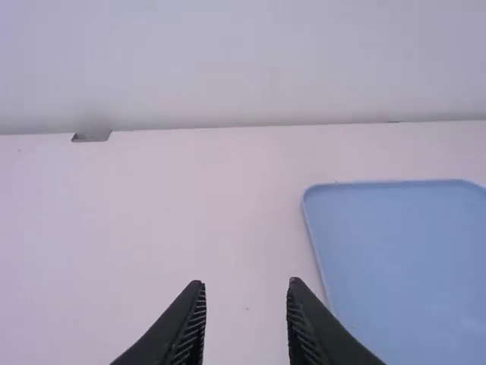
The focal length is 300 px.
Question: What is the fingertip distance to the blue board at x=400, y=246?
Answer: Something like 12.9 inches.

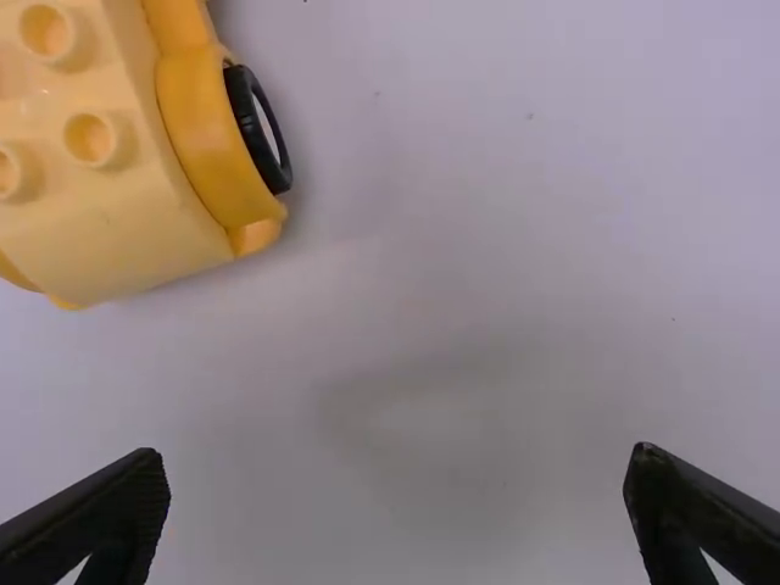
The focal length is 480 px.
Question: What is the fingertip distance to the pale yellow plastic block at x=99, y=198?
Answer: Something like 2.9 inches.

